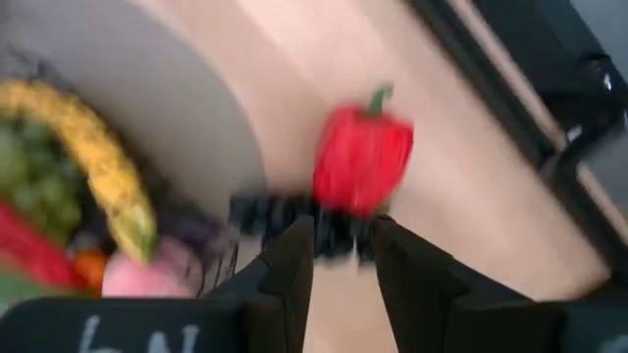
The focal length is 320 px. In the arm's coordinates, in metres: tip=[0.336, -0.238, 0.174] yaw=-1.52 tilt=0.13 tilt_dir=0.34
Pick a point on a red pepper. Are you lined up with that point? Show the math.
Red pepper: pixel (365, 145)
Where the gripper would land: (336, 160)
Error right in the image ≈ 0.021 m
Error up in the image ≈ 0.012 m
Image right, in the arm's axes = (cos(yaw), sin(yaw)) = (cos(-1.52), sin(-1.52)) = (0.051, -0.999)
Image up, in the arm's axes = (-sin(yaw), cos(yaw)) = (0.999, 0.051)
Move = error right · image right + error up · image up = 0.021 · (0.051, -0.999) + 0.012 · (0.999, 0.051) = (0.013, -0.020) m
Target = tip + move = (0.336, -0.238) + (0.013, -0.020) = (0.349, -0.258) m
Distance to move = √(0.013² + (-0.020)²) = 0.024 m
Lined up (within 0.02 m)? 0.024 ≥ 0.02, so no
